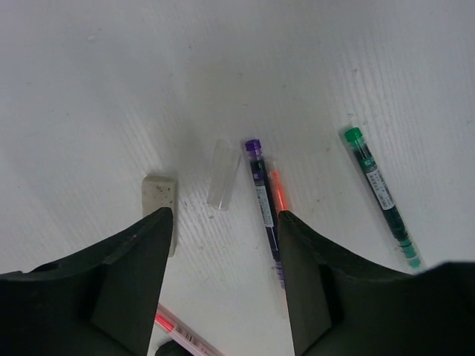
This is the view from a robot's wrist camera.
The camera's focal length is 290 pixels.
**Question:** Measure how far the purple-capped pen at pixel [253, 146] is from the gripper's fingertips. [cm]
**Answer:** Approx. 5.0 cm

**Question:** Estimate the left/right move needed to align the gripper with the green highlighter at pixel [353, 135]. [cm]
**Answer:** Right 7.7 cm

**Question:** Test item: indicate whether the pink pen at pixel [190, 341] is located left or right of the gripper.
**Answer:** Left

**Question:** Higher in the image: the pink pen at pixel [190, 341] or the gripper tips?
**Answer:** The gripper tips

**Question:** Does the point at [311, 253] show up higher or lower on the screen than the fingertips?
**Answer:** Lower

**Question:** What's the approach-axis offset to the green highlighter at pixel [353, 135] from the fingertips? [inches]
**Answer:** Approx. 2.0 in

